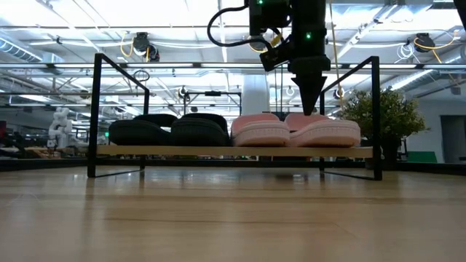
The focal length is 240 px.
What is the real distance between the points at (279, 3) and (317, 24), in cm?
7.1
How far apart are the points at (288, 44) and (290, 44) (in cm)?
0.7
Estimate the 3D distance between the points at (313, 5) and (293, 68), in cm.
12.2
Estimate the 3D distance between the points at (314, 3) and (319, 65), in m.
0.12
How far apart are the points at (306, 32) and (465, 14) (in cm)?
27.2
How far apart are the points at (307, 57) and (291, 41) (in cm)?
7.9
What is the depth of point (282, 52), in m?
0.40
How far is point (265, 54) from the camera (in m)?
0.40
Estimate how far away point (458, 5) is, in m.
0.41
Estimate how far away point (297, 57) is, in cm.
34.5
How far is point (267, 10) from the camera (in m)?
0.39
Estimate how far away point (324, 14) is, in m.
0.39
